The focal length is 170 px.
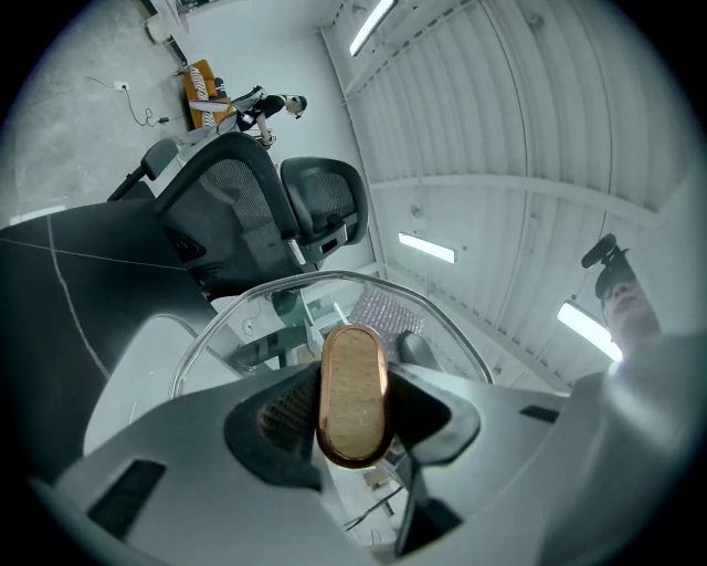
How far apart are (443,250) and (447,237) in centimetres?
35.2

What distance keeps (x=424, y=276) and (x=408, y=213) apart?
4.123ft

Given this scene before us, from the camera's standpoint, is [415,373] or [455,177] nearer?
[415,373]

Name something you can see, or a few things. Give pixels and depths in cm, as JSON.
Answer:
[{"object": "scrubber", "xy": [383, 312], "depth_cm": 17.9}]

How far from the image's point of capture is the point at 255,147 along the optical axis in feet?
0.670

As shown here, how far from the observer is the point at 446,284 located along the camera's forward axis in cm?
261.7

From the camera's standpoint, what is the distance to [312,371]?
0.279 feet

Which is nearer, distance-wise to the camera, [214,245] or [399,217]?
[214,245]

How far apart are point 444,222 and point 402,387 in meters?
2.545

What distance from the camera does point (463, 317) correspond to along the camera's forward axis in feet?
7.622

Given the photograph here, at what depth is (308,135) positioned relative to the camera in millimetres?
2453

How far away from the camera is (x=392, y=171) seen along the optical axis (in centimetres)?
260.2

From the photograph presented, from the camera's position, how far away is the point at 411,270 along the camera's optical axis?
11.577ft

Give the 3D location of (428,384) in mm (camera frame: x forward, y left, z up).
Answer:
(64, -34, -47)

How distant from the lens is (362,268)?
4228 mm

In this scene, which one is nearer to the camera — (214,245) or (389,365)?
(389,365)

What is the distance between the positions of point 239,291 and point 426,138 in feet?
8.494

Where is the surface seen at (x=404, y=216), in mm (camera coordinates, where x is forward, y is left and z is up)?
(2858, -951, 1187)
